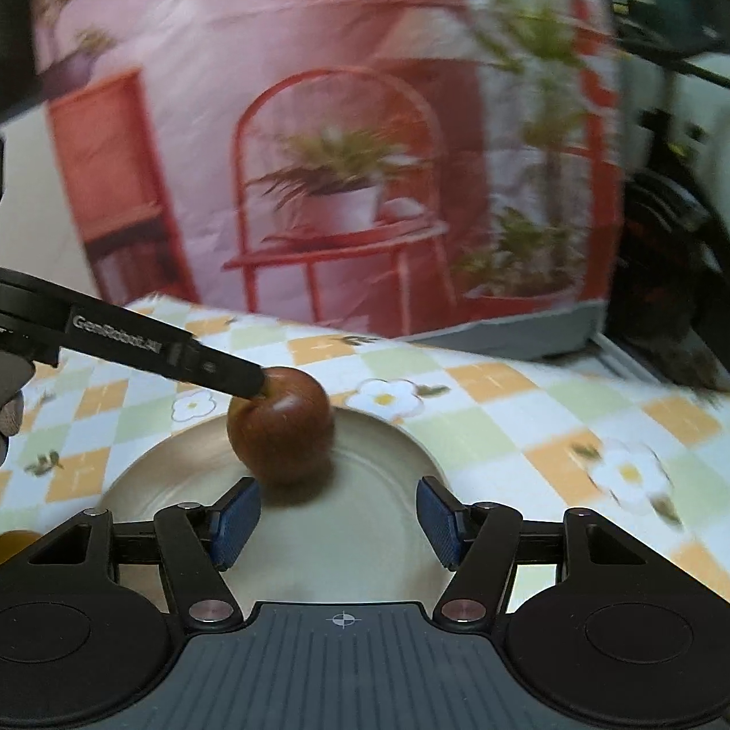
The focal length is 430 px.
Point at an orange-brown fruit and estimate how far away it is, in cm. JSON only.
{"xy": [279, 433], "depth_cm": 21.9}
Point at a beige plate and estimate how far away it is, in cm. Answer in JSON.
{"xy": [350, 541], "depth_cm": 20.9}
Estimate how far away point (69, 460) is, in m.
0.303
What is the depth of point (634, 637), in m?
0.042
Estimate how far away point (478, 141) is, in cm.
75.4
